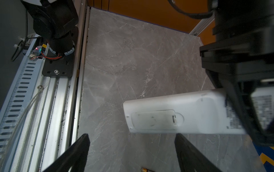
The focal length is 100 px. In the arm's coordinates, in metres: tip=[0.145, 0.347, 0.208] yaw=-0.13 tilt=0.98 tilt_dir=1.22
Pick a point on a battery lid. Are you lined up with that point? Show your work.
Battery lid: pixel (154, 119)
Spot straight below the gripper: (109, 137)
Gap right in the picture ~ 0.036 m
Gap up in the picture ~ 0.021 m
Picture right, in the arm's axes = (cos(yaw), sin(yaw)) = (cos(-0.13), sin(-0.13)) = (0.992, -0.130)
Picture up, in the arm's axes = (-sin(yaw), cos(yaw)) = (0.130, 0.992)
Move = gap right * picture right + gap up * picture up = 0.036 * (0.992, -0.130) + 0.021 * (0.130, 0.992) = (0.038, 0.016) m
Goal = tip + move = (0.145, 0.347) + (0.038, 0.016) = (0.183, 0.363) m
Length of the move = sqrt(0.038**2 + 0.016**2) = 0.041 m
Lined up (within 0.02 m)? 0.041 >= 0.02, so no
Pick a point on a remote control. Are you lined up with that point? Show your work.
Remote control: pixel (200, 107)
Spot straight below the gripper: (109, 137)
Gap right in the picture ~ 0.074 m
Gap up in the picture ~ 0.029 m
Picture right, in the arm's axes = (cos(yaw), sin(yaw)) = (cos(-0.13), sin(-0.13)) = (0.992, -0.130)
Picture up, in the arm's axes = (-sin(yaw), cos(yaw)) = (0.130, 0.992)
Move = gap right * picture right + gap up * picture up = 0.074 * (0.992, -0.130) + 0.029 * (0.130, 0.992) = (0.077, 0.019) m
Goal = tip + move = (0.145, 0.347) + (0.077, 0.019) = (0.222, 0.366) m
Length of the move = sqrt(0.077**2 + 0.019**2) = 0.079 m
Lined up (within 0.02 m)? 0.079 >= 0.02, so no
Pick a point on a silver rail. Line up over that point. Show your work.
Silver rail: pixel (63, 104)
Spot straight below the gripper: (109, 137)
Gap right in the picture ~ -0.129 m
Gap up in the picture ~ 0.074 m
Picture right, in the arm's axes = (cos(yaw), sin(yaw)) = (cos(-0.13), sin(-0.13)) = (0.992, -0.130)
Picture up, in the arm's axes = (-sin(yaw), cos(yaw)) = (0.130, 0.992)
Move = gap right * picture right + gap up * picture up = -0.129 * (0.992, -0.130) + 0.074 * (0.130, 0.992) = (-0.118, 0.090) m
Goal = tip + move = (0.145, 0.347) + (-0.118, 0.090) = (0.027, 0.437) m
Length of the move = sqrt((-0.118)**2 + 0.090**2) = 0.148 m
Lined up to begin with (within 0.02 m)? 0.148 >= 0.02, so no
